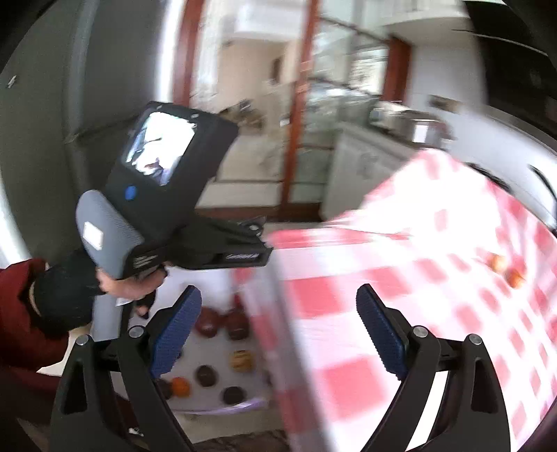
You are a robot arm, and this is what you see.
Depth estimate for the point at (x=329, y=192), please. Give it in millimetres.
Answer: 1477 mm
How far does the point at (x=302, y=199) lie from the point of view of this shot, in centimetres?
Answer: 169.1 cm
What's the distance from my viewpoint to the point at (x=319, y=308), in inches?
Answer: 8.8 in
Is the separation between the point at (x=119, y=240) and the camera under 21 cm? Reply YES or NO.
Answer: YES
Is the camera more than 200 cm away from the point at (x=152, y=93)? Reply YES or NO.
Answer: NO
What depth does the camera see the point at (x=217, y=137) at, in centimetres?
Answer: 11.5 cm
